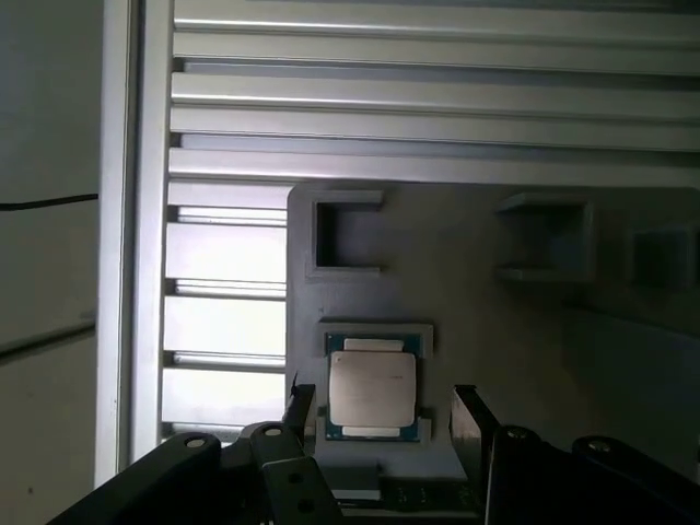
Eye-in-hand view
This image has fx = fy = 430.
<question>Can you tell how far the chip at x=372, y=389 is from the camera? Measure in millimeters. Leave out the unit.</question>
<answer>211</answer>
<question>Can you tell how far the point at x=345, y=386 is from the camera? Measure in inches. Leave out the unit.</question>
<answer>8.3</answer>
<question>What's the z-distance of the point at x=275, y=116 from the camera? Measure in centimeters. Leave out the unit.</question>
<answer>22.9</answer>
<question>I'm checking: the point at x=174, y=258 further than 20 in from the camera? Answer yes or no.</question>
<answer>No</answer>
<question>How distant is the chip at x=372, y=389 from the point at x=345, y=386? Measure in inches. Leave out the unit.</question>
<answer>0.5</answer>
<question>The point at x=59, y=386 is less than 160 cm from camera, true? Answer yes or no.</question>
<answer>Yes</answer>
